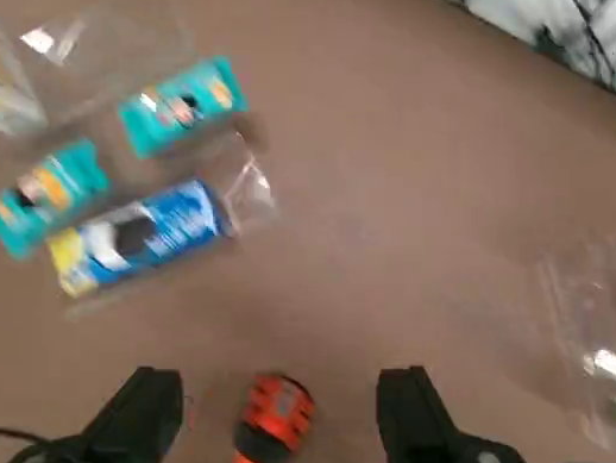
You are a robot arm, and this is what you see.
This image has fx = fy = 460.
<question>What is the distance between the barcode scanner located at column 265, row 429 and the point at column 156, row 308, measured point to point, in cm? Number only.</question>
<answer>20.2</answer>
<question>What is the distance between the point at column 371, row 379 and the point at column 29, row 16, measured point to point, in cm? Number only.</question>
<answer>63.2</answer>
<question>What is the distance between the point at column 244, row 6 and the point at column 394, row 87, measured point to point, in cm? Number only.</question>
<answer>21.5</answer>
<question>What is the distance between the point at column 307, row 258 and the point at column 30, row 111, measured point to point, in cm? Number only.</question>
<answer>32.3</answer>
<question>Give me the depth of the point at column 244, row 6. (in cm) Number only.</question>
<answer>57.9</answer>
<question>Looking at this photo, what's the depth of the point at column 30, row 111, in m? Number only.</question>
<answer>0.408</answer>
